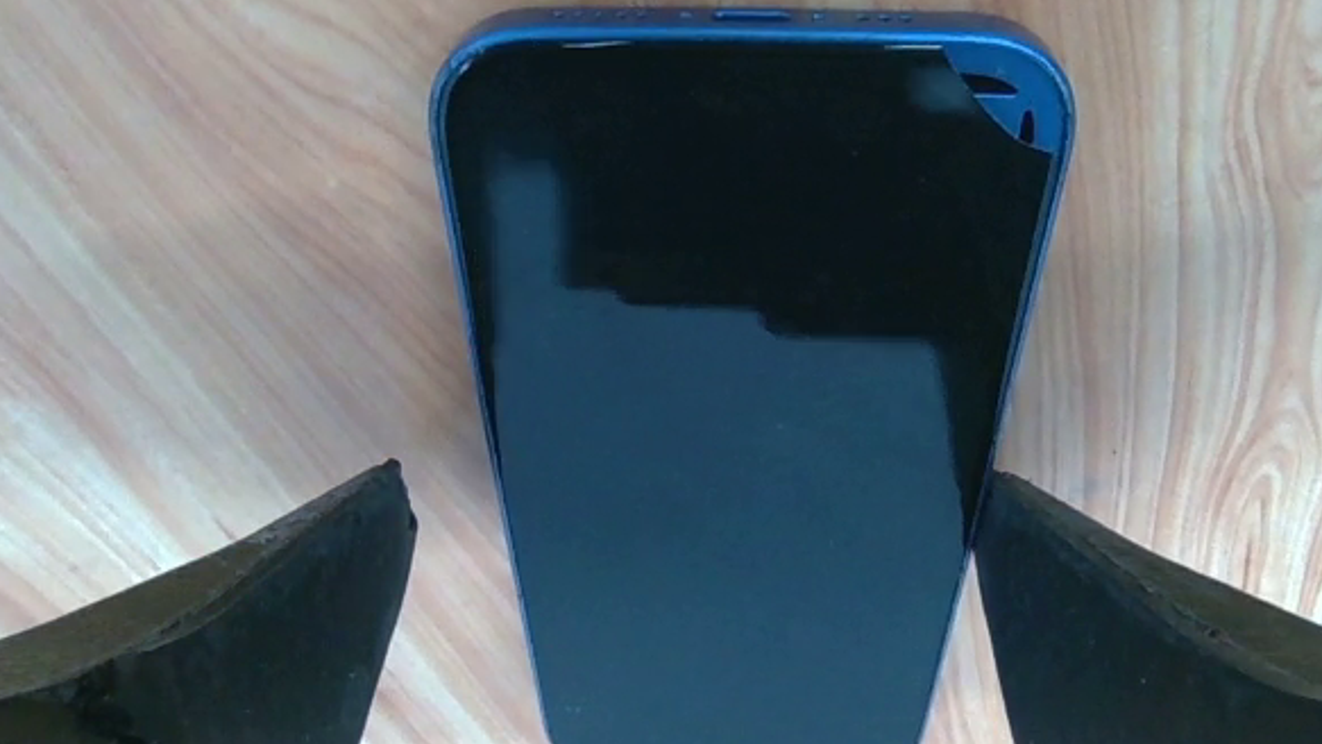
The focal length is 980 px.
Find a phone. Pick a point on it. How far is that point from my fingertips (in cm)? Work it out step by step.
Where the fingertips would meet: pixel (693, 483), depth ≈ 14.9 cm
Phone: pixel (747, 182), depth ≈ 11.3 cm
Ahead = object depth - fingertip depth = 11.3 - 14.9 = -3.6 cm
Right of the fingertips ≈ 0.7 cm
Down from the fingertips ≈ -3.9 cm
Total distance = sqrt(ahead^2 + right^2 + down^2) = sqrt((-3.6)^2 + 0.7^2 + (-3.9)^2) = 5.4 cm
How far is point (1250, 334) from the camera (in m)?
0.13
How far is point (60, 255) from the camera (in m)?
0.13
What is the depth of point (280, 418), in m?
0.15
